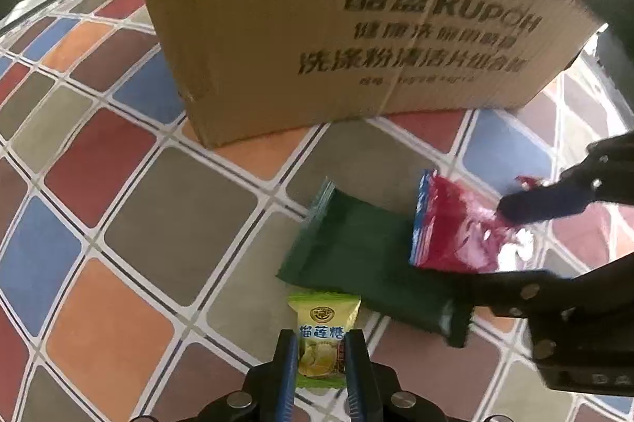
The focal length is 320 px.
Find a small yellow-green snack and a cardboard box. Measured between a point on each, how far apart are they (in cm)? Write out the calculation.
Small yellow-green snack: pixel (325, 314), depth ~ 13.0 cm
Cardboard box: pixel (290, 14), depth ~ 8.8 cm
Gap in the image plane ~ 10.8 cm
Depth gap = 13.0 - 8.8 = 4.2 cm
Total distance = sqrt(gap in the image plane**2 + depth gap**2) = sqrt(10.8**2 + 4.2**2) = 11.6 cm
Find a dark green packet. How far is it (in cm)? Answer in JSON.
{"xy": [351, 245], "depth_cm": 14.6}
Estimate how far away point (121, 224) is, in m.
0.150
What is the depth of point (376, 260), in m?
0.144
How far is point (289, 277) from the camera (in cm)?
14.5
